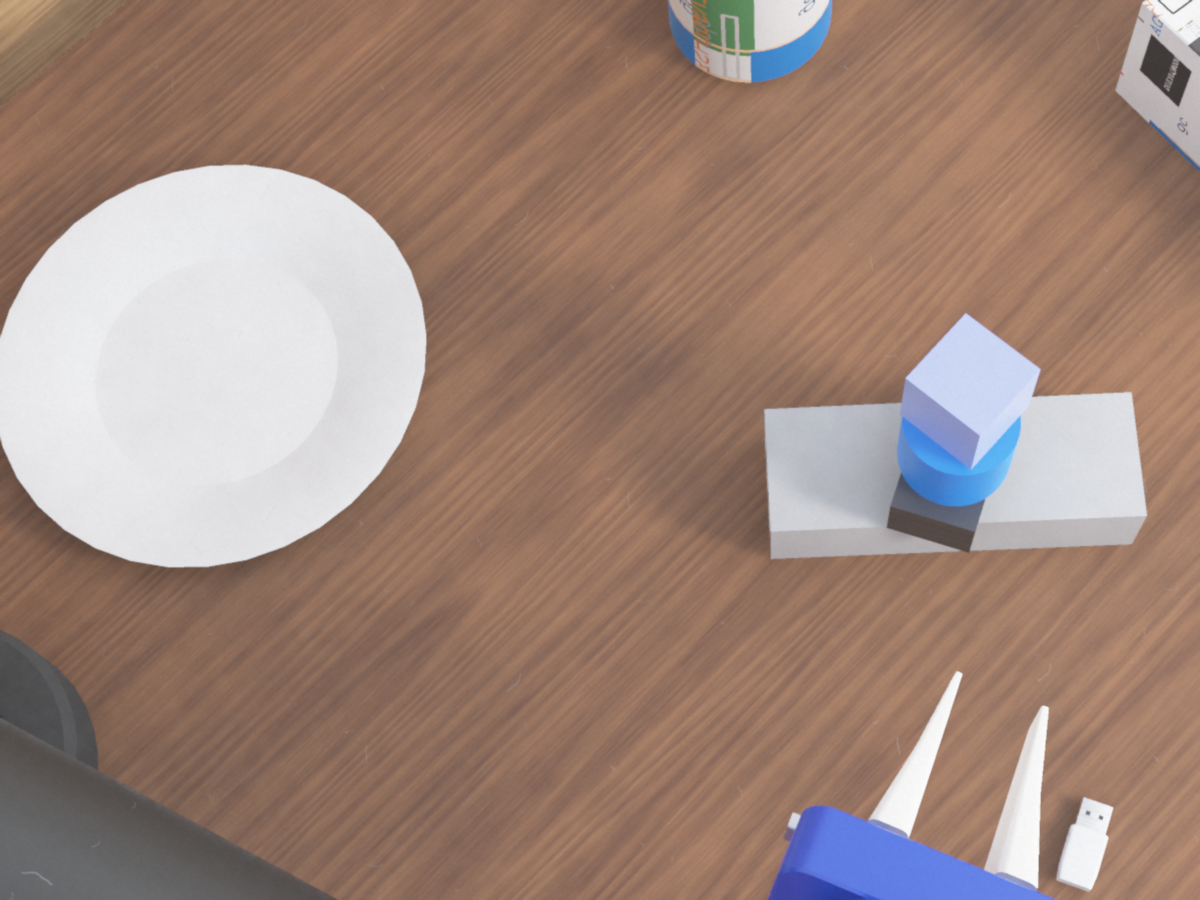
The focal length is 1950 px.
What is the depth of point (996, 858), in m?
0.630
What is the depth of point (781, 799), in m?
0.796
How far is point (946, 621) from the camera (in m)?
0.817
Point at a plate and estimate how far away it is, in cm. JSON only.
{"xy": [210, 366], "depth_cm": 88.4}
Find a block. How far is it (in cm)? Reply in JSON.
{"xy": [1033, 506], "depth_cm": 79.5}
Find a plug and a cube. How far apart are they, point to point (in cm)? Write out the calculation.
Plug: at (1085, 845), depth ≈ 77.2 cm
Cube: at (968, 391), depth ≈ 71.3 cm
Gap across the image ≈ 18.7 cm
Depth gap = 77.2 - 71.3 = 5.9 cm
Straight-line distance = sqrt(gap across the image^2 + depth gap^2) = sqrt(18.7^2 + 5.9^2) = 19.6 cm
